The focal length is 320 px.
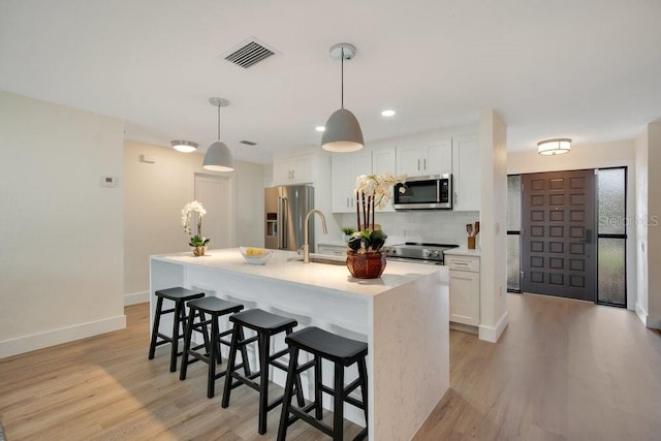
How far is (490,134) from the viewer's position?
10.8 feet

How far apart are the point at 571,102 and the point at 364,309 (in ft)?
9.48

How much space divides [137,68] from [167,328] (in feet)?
8.12

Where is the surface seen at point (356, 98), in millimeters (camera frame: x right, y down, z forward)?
(244, -1128, 2975)

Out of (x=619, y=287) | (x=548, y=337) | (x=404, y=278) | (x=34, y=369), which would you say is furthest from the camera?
(x=619, y=287)

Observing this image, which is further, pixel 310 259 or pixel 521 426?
pixel 310 259

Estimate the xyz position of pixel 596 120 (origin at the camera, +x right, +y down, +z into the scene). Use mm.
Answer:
(2975, -1120, 3594)

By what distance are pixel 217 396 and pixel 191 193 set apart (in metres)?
3.91

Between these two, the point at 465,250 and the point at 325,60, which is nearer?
the point at 325,60

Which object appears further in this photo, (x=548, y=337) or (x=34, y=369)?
(x=548, y=337)

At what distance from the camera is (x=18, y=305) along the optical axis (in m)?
3.02

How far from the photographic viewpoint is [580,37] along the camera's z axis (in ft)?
6.53

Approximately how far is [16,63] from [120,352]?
253cm

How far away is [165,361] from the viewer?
2.86m

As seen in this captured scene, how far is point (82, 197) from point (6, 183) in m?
0.57

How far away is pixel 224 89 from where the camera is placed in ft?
9.14

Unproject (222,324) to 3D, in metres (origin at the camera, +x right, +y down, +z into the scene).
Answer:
(-1.00, 0.97, 2.97)

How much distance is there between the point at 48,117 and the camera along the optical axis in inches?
124

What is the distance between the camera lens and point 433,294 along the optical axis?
2.12 m

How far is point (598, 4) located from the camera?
5.57 feet

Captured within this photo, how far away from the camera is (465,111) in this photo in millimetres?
3303

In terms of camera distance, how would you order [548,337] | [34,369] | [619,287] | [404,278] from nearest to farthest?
[404,278] < [34,369] < [548,337] < [619,287]

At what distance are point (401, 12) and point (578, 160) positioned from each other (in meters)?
4.55
